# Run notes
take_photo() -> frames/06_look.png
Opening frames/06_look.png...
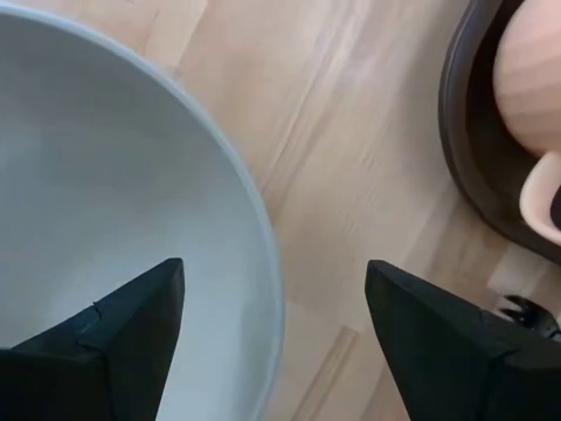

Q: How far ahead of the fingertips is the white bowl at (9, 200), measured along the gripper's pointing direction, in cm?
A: 6.1
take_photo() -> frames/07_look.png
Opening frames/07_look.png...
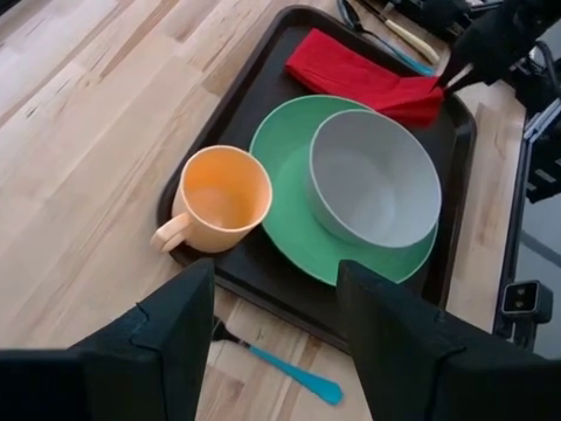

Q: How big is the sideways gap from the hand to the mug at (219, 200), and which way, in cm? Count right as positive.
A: -4.2
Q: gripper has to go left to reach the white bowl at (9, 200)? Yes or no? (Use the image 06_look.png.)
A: Yes.
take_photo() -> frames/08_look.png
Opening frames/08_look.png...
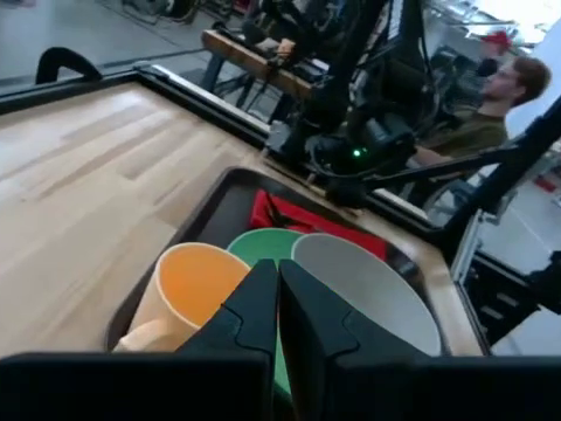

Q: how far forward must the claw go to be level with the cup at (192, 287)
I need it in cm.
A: 18.3
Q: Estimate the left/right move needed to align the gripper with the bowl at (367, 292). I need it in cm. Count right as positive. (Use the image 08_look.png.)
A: 13.4
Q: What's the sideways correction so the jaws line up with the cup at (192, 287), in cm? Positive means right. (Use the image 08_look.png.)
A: -5.7
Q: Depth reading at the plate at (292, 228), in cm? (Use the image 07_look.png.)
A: 44.7
